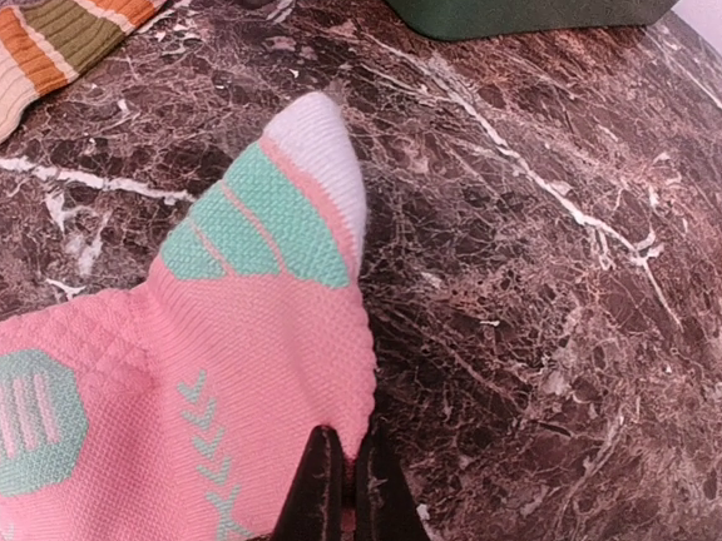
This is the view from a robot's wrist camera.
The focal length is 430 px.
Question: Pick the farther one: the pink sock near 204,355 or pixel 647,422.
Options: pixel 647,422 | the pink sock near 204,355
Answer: pixel 647,422

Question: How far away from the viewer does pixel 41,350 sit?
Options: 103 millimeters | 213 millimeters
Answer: 103 millimeters

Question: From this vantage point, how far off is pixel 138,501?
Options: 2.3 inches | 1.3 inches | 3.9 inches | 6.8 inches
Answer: 3.9 inches

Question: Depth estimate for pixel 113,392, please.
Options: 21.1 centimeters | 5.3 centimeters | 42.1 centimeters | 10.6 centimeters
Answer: 10.6 centimeters

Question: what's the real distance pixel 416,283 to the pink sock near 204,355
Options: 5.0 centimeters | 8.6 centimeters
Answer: 8.6 centimeters

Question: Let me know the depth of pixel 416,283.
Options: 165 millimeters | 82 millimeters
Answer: 165 millimeters

